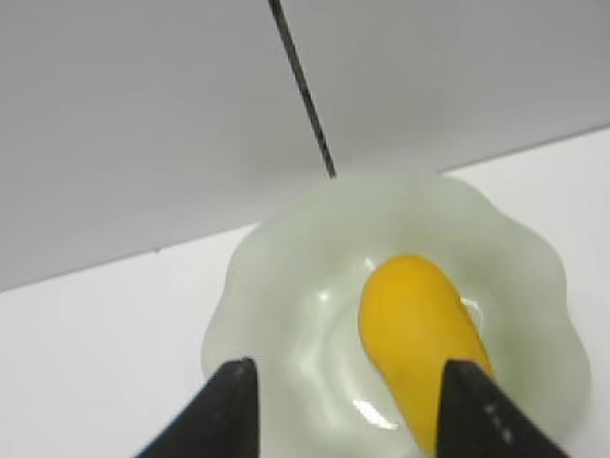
Q: I'd like the distance from the camera to the spot at <427, 185>. (Unit: m)
A: 0.429
Q: Verify: the spot at <462, 451> has smaller depth from the camera than the spot at <206, 61>. True or false?
A: true
Q: Depth reading at the spot at <545, 68>? (Unit: m)
A: 0.411
Q: How do the spot at <372, 366> and the spot at <510, 433> compare, which is closer to the camera?
A: spot at <510, 433>
